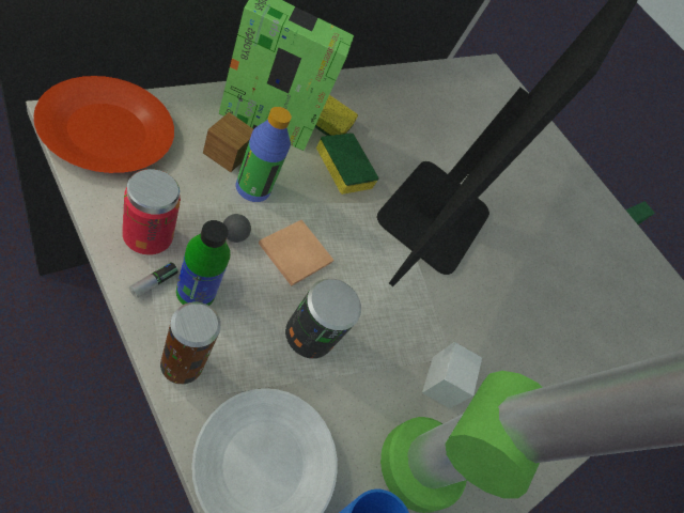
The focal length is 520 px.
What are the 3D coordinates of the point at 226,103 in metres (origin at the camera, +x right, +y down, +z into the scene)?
(-0.197, -0.261, 0.888)

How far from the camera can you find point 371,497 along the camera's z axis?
1.958 feet

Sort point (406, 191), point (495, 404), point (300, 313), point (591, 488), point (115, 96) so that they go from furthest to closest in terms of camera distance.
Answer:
1. point (591, 488)
2. point (406, 191)
3. point (115, 96)
4. point (300, 313)
5. point (495, 404)

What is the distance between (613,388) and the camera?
0.423 metres

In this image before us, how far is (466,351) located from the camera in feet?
2.497

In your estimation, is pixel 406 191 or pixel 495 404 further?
pixel 406 191

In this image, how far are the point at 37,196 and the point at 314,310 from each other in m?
0.841

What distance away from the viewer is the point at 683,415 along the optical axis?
375mm

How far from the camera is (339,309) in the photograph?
26.16 inches

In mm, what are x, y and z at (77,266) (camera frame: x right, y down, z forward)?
(-748, 29, 1475)

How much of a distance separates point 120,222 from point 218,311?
0.621ft

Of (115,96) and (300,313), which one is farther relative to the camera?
(115,96)

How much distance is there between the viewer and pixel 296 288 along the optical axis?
2.584 feet

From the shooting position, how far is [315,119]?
87.7 cm

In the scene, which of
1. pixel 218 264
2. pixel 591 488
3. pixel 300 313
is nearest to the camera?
pixel 218 264

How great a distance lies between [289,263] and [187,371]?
24.2 cm

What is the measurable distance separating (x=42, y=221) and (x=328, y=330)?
0.924m

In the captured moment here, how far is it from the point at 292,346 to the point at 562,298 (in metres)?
0.558

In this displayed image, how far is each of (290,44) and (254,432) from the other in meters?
0.551

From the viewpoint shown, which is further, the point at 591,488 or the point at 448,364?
the point at 591,488

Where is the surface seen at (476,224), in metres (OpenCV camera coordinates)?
(0.255, -0.060, 0.993)

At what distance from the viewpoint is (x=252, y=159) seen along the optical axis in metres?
0.769

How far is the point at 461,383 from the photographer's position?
72.9 centimetres
